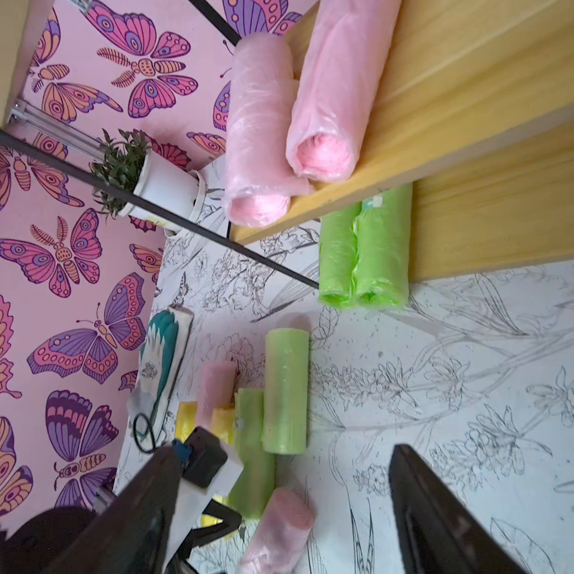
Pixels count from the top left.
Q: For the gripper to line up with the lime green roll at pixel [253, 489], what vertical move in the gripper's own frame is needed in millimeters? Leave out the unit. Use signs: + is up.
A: -278
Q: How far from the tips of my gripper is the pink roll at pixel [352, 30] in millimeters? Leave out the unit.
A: 203
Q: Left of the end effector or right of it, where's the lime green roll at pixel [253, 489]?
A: left
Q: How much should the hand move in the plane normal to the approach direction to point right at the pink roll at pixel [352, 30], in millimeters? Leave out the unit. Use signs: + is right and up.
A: [38, 124]
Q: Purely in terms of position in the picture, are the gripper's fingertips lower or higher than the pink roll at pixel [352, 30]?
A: lower
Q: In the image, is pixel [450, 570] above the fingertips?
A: no
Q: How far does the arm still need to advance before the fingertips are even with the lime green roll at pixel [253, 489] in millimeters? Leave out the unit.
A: 170
